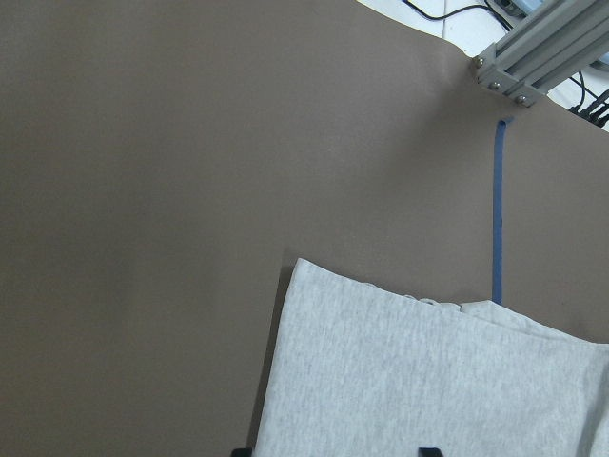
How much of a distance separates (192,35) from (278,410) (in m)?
0.259

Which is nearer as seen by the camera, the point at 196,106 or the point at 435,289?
the point at 196,106

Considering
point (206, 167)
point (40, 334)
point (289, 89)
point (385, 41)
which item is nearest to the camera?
point (40, 334)

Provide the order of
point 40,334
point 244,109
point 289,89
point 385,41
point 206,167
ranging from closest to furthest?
point 40,334 < point 206,167 < point 244,109 < point 289,89 < point 385,41

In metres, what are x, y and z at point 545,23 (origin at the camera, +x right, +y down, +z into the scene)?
(0.190, -0.164, 0.348)

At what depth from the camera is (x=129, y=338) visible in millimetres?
241

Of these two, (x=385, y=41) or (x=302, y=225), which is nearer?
(x=302, y=225)

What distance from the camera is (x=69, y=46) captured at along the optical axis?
277mm

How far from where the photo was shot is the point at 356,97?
357 millimetres

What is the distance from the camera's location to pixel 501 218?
14.92 inches

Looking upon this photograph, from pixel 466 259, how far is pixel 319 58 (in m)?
0.198

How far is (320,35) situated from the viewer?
0.361 m

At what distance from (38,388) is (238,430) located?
0.105 meters

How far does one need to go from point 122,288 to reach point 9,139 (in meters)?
0.105

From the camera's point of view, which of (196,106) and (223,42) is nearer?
(196,106)

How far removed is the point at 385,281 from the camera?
317mm

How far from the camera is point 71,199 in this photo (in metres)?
0.251

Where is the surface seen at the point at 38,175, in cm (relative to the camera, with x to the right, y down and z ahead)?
(-15.0, -3.1, 24.8)

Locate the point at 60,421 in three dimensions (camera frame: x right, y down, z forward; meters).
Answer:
(-0.121, 0.094, 0.218)

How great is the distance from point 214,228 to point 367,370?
0.446ft

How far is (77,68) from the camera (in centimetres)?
27.5

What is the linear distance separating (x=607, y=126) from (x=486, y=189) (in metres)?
0.329

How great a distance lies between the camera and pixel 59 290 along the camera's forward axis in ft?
0.771
